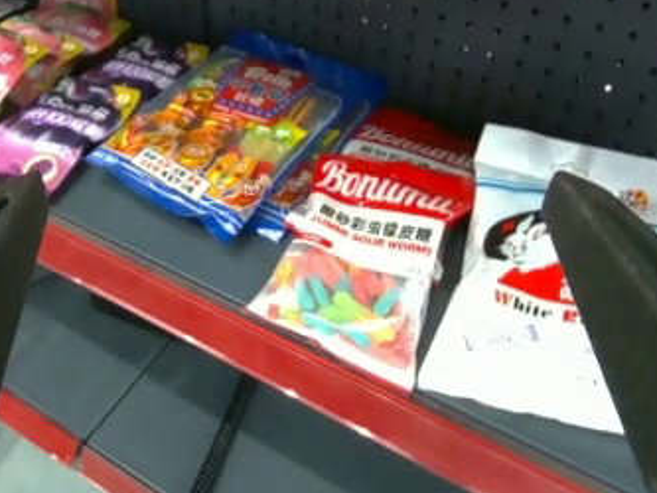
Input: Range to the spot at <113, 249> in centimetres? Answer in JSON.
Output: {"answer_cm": 51.8}
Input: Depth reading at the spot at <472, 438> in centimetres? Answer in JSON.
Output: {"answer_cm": 44.1}
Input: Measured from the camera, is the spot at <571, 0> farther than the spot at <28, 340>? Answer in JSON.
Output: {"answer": false}
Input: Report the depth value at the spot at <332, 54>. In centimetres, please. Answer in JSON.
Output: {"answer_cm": 67.4}
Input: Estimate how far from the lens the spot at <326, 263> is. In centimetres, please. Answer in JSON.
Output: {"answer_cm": 48.5}
